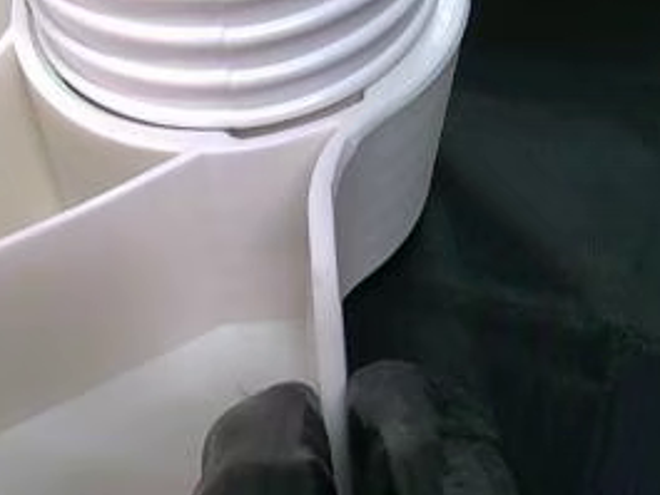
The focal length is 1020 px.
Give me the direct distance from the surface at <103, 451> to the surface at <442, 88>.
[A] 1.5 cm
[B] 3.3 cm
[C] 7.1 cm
C

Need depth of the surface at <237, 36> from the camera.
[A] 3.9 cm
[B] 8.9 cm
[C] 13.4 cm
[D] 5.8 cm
C

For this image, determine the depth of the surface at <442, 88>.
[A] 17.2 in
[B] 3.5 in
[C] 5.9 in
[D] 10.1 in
C

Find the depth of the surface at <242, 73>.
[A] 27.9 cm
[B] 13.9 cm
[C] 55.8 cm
B

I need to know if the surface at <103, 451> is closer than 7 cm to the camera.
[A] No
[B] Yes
A

